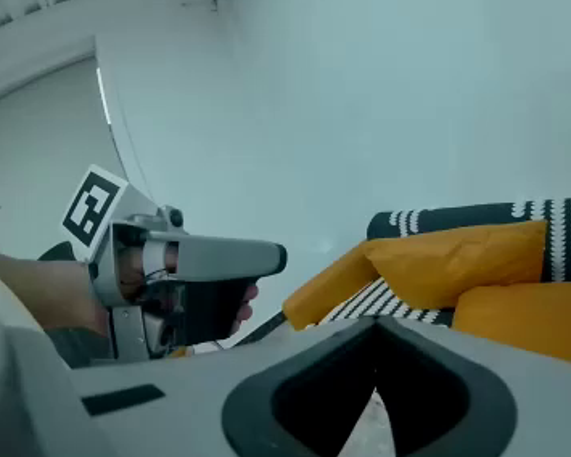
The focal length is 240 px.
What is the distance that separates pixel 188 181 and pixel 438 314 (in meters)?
1.637

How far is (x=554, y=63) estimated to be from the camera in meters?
0.287

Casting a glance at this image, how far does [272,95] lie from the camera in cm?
165.1

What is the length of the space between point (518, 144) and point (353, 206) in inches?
38.03

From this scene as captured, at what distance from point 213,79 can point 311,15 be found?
37.87 inches

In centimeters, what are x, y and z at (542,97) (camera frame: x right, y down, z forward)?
(69.3, -37.0, 35.8)

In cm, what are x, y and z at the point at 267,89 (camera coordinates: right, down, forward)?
(-18.1, -100.5, 167.0)

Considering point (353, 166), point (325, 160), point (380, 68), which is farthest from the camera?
point (325, 160)

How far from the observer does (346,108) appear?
108.2 centimetres

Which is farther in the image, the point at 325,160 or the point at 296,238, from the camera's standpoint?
the point at 296,238

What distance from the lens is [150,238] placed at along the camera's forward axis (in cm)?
18.3

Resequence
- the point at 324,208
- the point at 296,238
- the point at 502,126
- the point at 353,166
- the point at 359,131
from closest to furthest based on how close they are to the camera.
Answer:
the point at 502,126
the point at 359,131
the point at 353,166
the point at 324,208
the point at 296,238

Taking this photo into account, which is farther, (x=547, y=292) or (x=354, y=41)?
(x=354, y=41)

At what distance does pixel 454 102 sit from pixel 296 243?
1.501m

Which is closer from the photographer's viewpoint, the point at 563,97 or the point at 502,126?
the point at 563,97

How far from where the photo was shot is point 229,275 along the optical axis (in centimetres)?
18.3

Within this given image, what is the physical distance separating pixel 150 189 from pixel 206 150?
17.68 inches

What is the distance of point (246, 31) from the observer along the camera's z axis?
1607mm

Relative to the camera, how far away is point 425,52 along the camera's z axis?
620mm

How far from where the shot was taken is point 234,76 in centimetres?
179.5

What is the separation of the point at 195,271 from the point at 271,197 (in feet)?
5.691

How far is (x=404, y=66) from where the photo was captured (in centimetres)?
71.9

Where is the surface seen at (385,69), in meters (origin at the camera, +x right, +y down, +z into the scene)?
(0.365, -0.647, 0.797)
